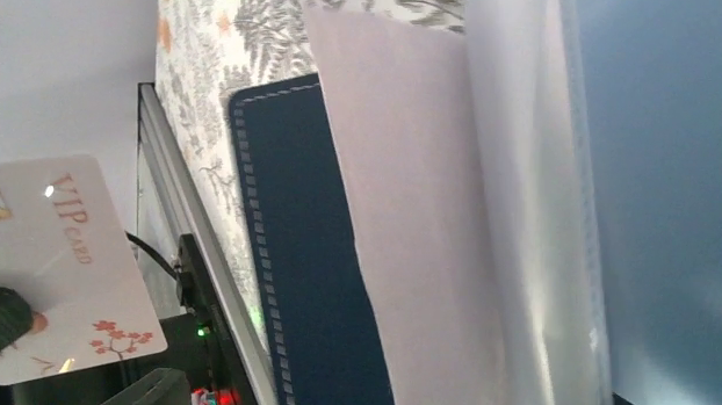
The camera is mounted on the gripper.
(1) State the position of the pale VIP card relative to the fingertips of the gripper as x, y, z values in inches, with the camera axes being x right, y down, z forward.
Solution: (-3.6, -1.3, 1.1)
